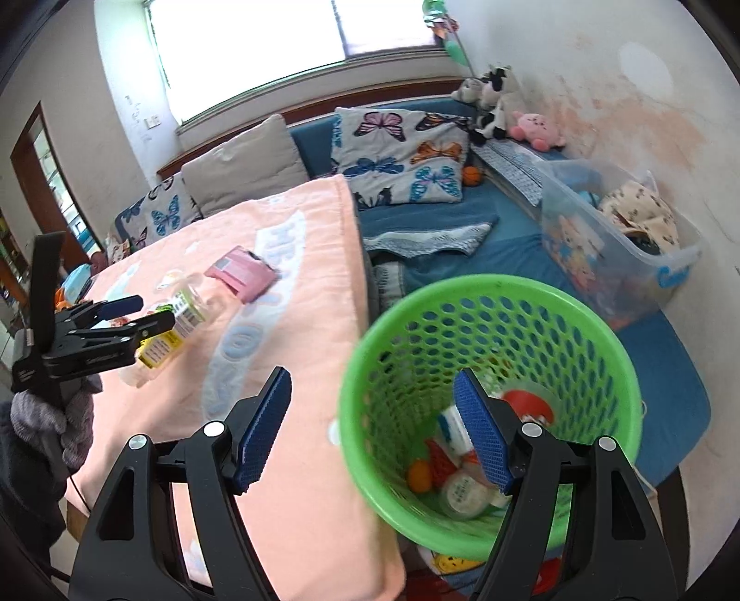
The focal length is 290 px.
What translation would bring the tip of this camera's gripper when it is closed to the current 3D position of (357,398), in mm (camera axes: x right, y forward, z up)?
(-13, 90, -44)

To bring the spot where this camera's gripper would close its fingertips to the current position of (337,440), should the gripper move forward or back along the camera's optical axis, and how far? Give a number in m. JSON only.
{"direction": "forward", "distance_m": 0.071}

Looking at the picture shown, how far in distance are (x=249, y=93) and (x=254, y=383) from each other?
2.049m

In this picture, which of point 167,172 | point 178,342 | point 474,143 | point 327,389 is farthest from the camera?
point 167,172

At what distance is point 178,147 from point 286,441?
2.322 metres

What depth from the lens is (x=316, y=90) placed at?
1505 mm

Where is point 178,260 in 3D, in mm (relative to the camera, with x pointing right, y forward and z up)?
(-403, 491, 77)

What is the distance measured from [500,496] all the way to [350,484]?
232 mm

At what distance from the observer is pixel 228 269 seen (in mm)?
362

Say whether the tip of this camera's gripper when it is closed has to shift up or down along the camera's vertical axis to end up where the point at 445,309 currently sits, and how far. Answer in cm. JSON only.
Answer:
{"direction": "up", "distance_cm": 2.5}

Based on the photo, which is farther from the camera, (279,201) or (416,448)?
(279,201)

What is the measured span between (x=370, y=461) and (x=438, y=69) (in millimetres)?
2126

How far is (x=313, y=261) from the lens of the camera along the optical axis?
14.64 inches

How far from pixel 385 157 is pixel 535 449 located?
118.4 centimetres

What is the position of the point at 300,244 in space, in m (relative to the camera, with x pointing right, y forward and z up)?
(-0.108, 0.413, 0.080)

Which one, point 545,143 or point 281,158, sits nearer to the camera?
point 545,143

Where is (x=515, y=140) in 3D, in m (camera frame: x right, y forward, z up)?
(0.557, 0.884, 0.614)

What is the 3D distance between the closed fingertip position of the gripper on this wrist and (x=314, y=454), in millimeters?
117

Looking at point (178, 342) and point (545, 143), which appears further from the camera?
point (545, 143)

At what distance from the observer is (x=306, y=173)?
1175 mm

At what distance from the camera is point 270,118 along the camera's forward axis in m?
1.018

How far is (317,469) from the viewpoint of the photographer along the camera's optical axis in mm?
185

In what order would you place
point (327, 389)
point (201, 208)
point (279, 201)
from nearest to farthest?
1. point (327, 389)
2. point (279, 201)
3. point (201, 208)

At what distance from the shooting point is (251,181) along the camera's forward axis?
1.116 m

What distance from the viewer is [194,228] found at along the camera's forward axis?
0.589m

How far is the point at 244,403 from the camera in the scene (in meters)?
0.087

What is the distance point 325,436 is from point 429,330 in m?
0.165
